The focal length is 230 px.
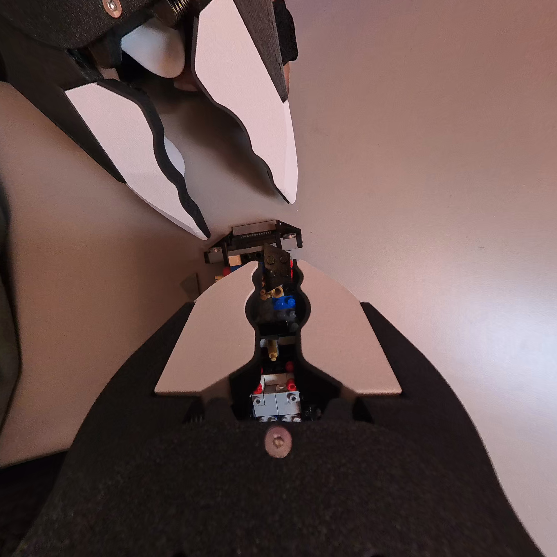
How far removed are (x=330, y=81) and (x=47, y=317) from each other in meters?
0.285

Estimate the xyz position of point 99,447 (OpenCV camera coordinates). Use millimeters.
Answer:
(-40, 38, 52)

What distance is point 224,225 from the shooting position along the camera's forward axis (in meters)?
0.174

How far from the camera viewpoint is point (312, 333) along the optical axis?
0.265 feet

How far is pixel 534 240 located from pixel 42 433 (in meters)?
0.417

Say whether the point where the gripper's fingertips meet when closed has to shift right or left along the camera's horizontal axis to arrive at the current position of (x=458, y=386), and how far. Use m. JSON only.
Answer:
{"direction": "right", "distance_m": 0.130}

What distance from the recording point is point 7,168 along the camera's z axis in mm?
185

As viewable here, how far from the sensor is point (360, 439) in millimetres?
50

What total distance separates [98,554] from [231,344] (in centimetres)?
4.7

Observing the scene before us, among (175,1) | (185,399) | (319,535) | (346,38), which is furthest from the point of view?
(346,38)

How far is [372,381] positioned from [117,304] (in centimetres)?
19.9

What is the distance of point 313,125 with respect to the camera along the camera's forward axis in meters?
0.160

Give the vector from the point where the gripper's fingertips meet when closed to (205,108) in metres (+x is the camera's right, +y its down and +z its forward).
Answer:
(-0.052, -0.112, 0.021)

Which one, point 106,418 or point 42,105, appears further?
point 42,105

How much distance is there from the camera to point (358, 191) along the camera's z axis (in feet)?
0.531

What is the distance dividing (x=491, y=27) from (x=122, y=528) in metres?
0.272

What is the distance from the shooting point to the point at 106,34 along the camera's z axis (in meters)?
0.089

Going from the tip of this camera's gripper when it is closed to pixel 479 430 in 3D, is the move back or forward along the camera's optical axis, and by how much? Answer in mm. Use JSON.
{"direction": "forward", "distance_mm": 27}

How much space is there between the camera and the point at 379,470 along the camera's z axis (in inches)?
1.79

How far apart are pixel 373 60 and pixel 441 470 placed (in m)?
0.211

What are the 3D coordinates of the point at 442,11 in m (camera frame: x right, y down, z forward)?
(0.102, -0.166, 0.145)

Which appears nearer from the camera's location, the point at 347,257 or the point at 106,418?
the point at 106,418

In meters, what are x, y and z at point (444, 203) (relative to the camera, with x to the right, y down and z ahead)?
(0.112, -0.051, 0.157)

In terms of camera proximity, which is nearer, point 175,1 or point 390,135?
point 175,1

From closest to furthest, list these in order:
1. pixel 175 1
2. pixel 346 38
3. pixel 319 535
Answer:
pixel 319 535
pixel 175 1
pixel 346 38

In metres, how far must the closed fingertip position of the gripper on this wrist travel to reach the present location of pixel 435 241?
0.111

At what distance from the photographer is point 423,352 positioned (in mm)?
169
